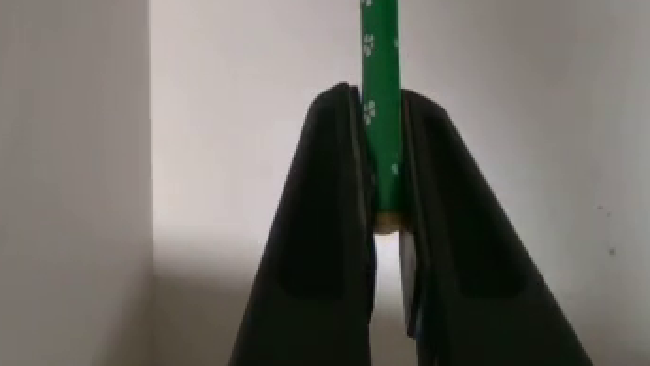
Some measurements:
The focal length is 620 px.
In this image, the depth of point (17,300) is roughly 19.9 centimeters.
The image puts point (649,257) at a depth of 25.5 centimeters.
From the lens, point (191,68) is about 25.8 centimeters away.
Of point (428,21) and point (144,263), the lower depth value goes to point (428,21).
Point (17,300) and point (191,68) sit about 11.1 centimeters from each other.
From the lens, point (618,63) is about 22.3 centimeters away.
